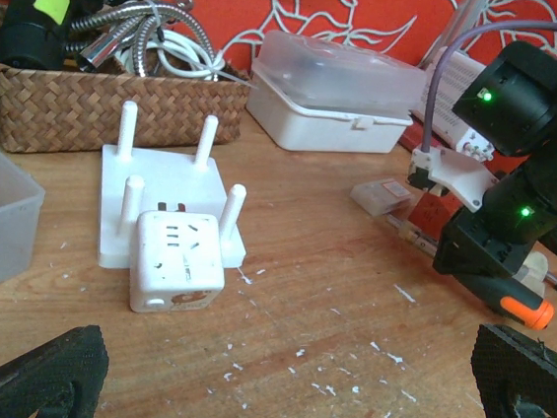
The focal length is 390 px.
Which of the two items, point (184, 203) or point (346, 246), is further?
point (346, 246)

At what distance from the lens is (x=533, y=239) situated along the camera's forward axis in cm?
31.9

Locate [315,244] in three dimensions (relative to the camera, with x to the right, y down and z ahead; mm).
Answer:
(41, 39, 417)

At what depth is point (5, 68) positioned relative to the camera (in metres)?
0.319

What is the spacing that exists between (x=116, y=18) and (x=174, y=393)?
0.367 meters

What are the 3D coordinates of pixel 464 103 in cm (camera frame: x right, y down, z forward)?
(14.1, -8.0, 28.5)

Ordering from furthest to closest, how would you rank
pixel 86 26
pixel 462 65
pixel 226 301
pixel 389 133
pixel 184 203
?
pixel 462 65 > pixel 389 133 > pixel 86 26 > pixel 184 203 > pixel 226 301

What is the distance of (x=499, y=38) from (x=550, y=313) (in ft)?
2.014

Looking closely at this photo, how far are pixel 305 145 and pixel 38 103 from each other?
0.343 meters

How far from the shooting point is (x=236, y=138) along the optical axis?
1.654 feet

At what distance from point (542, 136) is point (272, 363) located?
25.6 cm

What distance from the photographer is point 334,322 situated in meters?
0.338

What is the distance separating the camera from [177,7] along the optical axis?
1.425 ft

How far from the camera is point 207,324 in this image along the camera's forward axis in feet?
0.961

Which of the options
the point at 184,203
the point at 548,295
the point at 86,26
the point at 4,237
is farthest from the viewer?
the point at 548,295

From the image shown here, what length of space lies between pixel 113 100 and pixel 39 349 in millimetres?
352

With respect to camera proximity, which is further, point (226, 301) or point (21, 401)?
point (226, 301)

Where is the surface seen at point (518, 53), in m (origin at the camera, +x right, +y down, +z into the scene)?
(0.169, -0.110, 0.265)

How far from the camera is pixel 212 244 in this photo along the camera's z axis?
271 mm

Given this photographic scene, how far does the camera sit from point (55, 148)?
378mm

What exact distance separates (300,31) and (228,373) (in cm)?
58.5

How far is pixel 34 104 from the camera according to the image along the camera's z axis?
343 millimetres

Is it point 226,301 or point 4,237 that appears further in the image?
point 226,301
